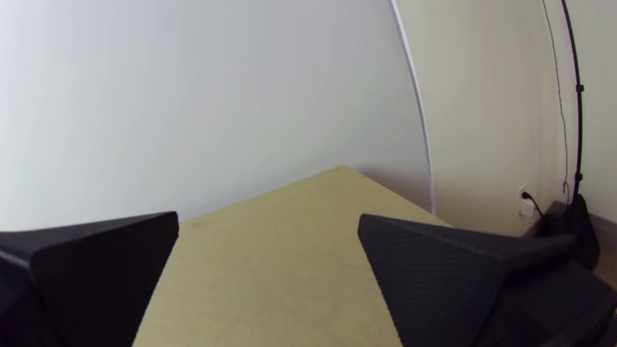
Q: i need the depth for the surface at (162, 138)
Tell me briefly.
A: The z-distance from the camera to the surface at (162, 138) is 528mm.
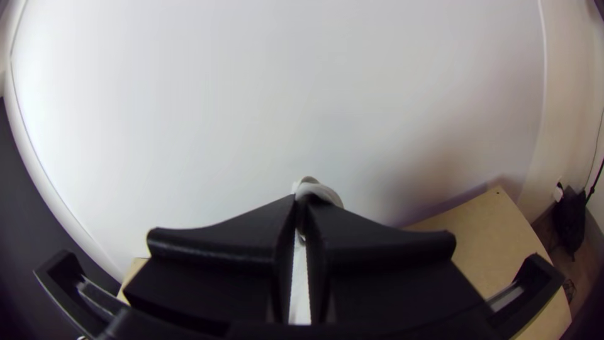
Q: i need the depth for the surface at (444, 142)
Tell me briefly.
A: The z-distance from the camera to the surface at (444, 142) is 351mm.
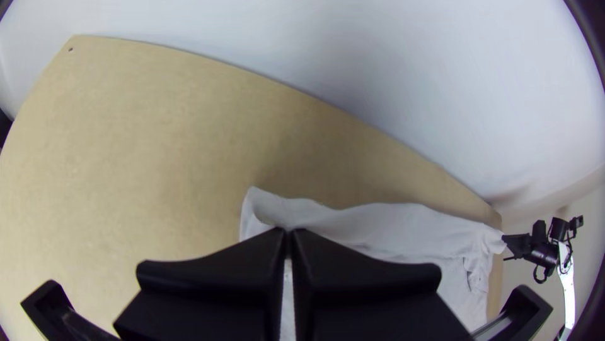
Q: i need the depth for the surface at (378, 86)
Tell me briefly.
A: The z-distance from the camera to the surface at (378, 86) is 222mm.
